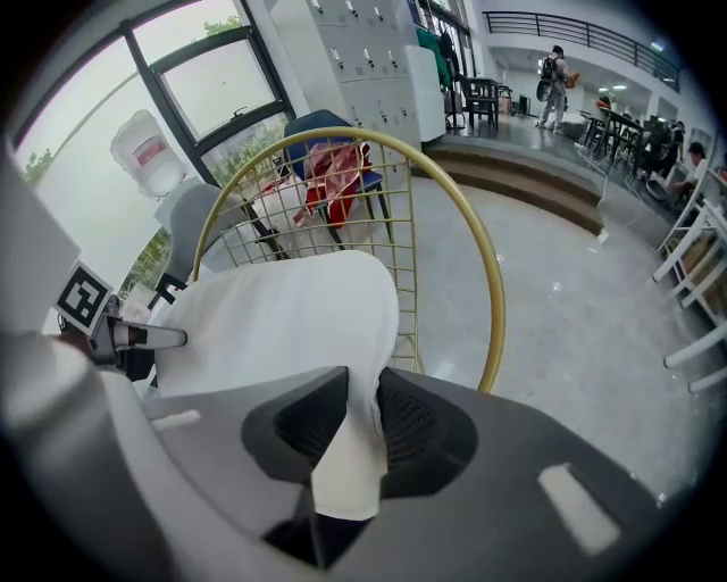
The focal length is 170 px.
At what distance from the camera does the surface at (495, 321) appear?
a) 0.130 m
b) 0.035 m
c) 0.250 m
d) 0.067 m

a

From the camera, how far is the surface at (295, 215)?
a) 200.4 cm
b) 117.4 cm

b

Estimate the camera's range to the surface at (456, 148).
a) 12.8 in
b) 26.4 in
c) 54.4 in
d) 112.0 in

c

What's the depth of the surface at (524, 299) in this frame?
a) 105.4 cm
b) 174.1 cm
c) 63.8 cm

c

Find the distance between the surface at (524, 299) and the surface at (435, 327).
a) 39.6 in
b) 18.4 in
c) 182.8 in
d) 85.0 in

b

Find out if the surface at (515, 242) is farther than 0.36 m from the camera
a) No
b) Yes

b

